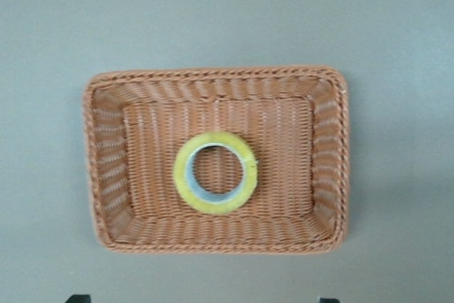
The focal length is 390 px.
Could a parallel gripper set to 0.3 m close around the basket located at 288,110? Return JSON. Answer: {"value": true}
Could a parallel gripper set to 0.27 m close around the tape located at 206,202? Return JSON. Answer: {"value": true}
